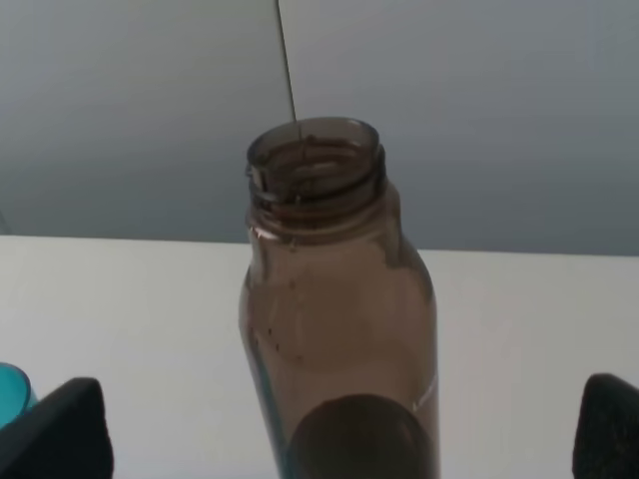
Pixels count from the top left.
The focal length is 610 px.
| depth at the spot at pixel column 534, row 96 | 0.481 m |
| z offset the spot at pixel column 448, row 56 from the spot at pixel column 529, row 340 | 0.115 m |
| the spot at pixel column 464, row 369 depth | 0.348 m |
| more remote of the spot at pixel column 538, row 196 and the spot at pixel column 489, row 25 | the spot at pixel column 538, row 196 |
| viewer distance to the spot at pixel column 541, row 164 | 0.515 m |
